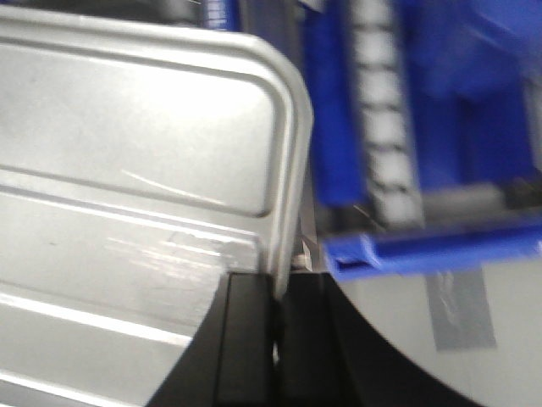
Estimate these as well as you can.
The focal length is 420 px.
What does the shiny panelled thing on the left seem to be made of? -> It seems to be made of metal.
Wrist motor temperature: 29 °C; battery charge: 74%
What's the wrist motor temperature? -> 29 °C
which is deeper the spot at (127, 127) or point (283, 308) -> The spot at (127, 127), it's more distant.
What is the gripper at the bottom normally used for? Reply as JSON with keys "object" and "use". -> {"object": "gripper", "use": "grasping and holding objects"}
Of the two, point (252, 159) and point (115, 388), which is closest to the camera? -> Pretty sure it's point (252, 159).
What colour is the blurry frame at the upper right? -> Bright blue
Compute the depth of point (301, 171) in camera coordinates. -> It's about 0.123 meters away.
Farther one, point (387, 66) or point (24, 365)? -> point (387, 66)
